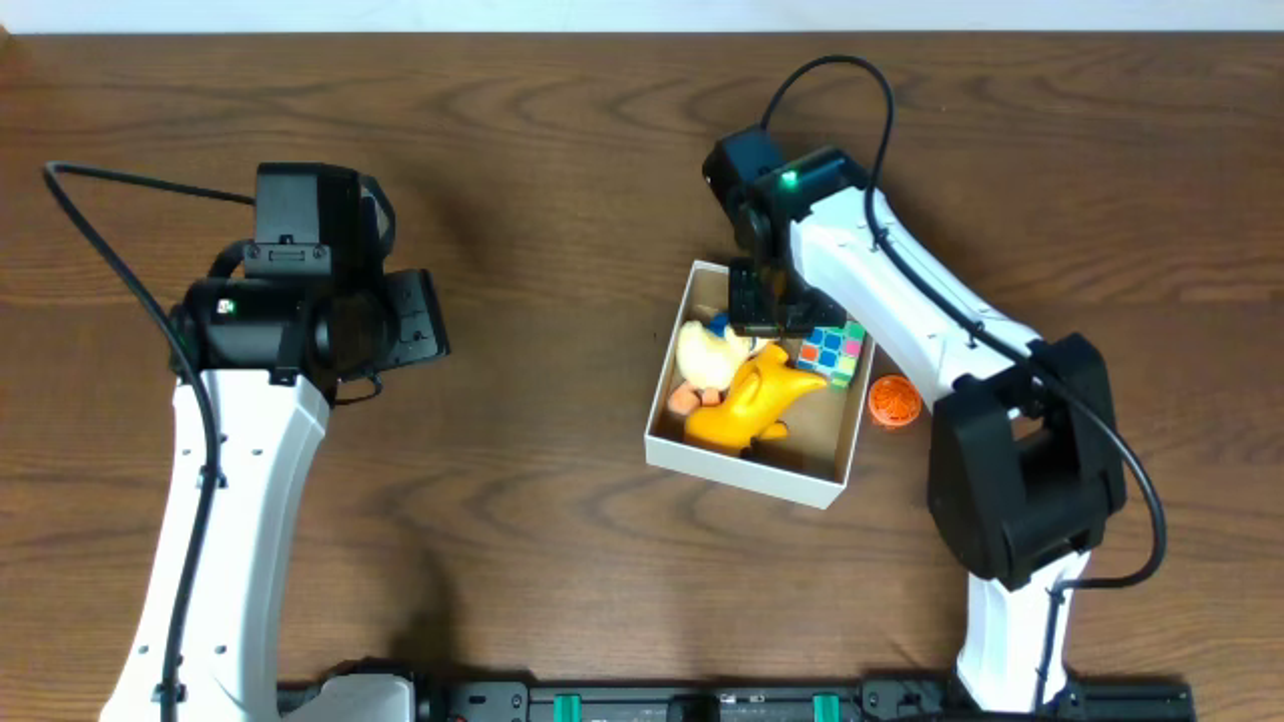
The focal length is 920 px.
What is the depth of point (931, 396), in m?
0.53
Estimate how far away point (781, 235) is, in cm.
63.0
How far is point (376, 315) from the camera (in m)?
0.61
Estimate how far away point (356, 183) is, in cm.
56.7
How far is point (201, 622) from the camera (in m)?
0.41
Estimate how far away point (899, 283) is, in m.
0.55
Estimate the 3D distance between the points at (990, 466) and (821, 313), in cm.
32.4
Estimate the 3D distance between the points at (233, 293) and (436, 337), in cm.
19.2
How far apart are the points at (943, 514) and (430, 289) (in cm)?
39.0
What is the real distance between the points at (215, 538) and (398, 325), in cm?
25.3
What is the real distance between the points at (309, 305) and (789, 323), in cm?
43.4
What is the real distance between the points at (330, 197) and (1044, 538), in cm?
45.7
